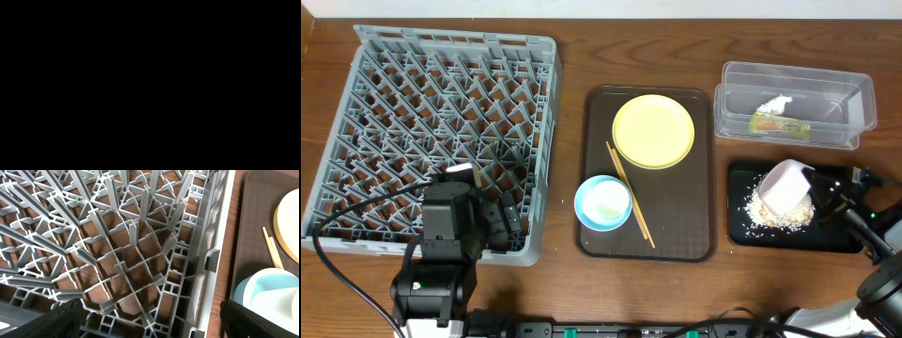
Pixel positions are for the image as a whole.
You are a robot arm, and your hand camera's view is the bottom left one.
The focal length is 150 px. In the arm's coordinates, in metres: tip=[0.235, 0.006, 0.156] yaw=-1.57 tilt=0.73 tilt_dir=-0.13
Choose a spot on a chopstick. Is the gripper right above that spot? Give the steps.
Chopstick: at (272, 247)
Spot straight below the gripper: (138, 300)
Offset right in the image ~ 0.262 m
Offset up in the image ~ 0.101 m
Image right, in the arm's axes = (cos(yaw), sin(yaw)) = (cos(-1.57), sin(-1.57)) = (0.001, -1.000)
Image up, in the arm's axes = (-sin(yaw), cos(yaw)) = (1.000, 0.001)
Move = offset right * image right + offset up * image up = 0.262 * (0.001, -1.000) + 0.101 * (1.000, 0.001) = (0.101, -0.262) m
New position = tip + move = (0.235, 0.006) + (0.101, -0.262) = (0.336, -0.256) m
Length of the move = sqrt(0.101**2 + (-0.262)**2) = 0.281 m
Lined up (within 0.02 m)? 0.281 >= 0.02, so no
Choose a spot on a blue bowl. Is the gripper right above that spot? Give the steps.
Blue bowl: at (256, 283)
Spot straight below the gripper: (138, 300)
Offset right in the image ~ 0.195 m
Offset up in the image ~ 0.027 m
Image right, in the arm's axes = (cos(yaw), sin(yaw)) = (cos(-1.57), sin(-1.57)) = (0.001, -1.000)
Image up, in the arm's axes = (-sin(yaw), cos(yaw)) = (1.000, 0.001)
Move = offset right * image right + offset up * image up = 0.195 * (0.001, -1.000) + 0.027 * (1.000, 0.001) = (0.027, -0.195) m
New position = tip + move = (0.235, 0.006) + (0.027, -0.195) = (0.262, -0.189) m
Length of the move = sqrt(0.027**2 + (-0.195)**2) = 0.197 m
Lined up (within 0.02 m)? 0.197 >= 0.02, so no
